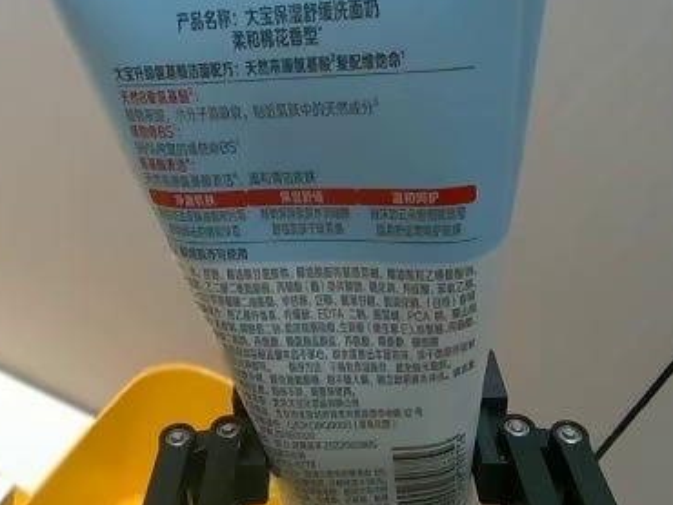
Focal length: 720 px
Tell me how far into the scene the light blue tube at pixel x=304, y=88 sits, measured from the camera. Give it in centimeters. I'd say 9.6 cm.
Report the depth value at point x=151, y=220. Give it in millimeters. That's 384 mm.
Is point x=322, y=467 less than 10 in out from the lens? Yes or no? Yes.
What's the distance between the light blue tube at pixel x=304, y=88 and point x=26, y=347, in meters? roughly 0.435 m
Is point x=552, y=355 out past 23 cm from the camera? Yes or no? Yes.
